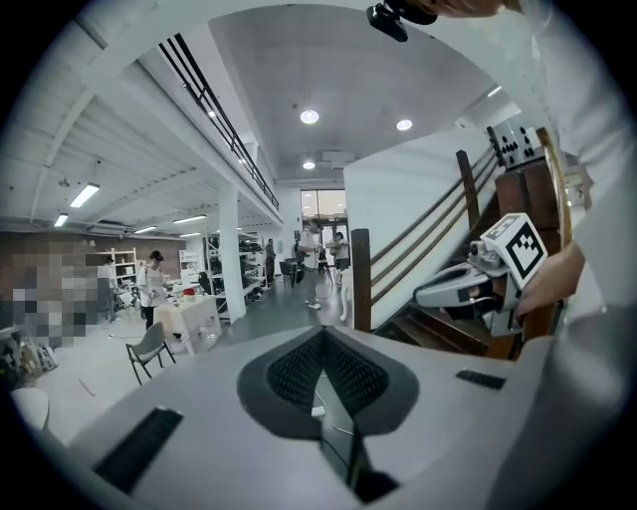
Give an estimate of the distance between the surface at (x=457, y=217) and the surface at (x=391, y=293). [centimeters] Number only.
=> 141.8
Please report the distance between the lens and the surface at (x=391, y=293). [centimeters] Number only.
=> 160.3
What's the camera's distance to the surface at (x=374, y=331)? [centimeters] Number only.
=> 153.2
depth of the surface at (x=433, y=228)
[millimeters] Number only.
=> 1610
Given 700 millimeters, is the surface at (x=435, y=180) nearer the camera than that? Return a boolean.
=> false
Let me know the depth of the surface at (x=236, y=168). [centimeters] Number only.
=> 229.7
